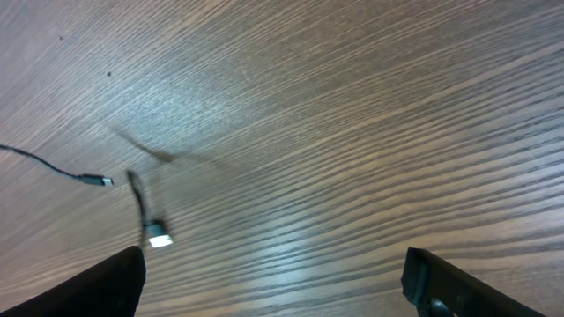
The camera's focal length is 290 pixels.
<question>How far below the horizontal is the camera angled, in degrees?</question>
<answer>66 deg</answer>
